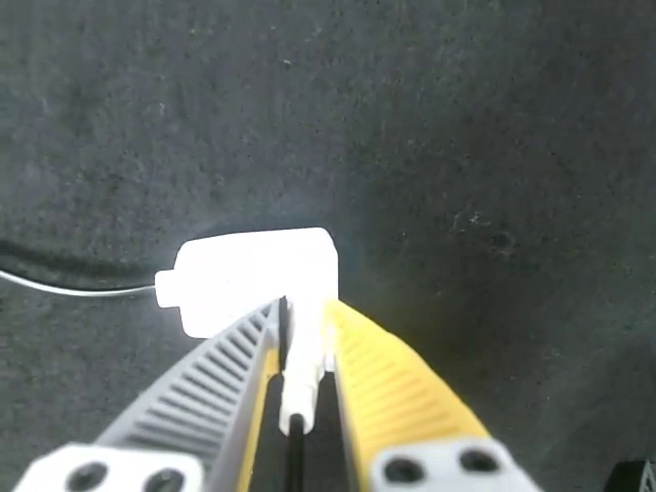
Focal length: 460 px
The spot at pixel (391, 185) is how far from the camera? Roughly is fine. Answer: around 15 cm
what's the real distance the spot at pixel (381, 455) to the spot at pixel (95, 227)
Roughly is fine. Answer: around 11 cm
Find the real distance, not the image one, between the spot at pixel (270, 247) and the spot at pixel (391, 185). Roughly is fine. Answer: around 4 cm
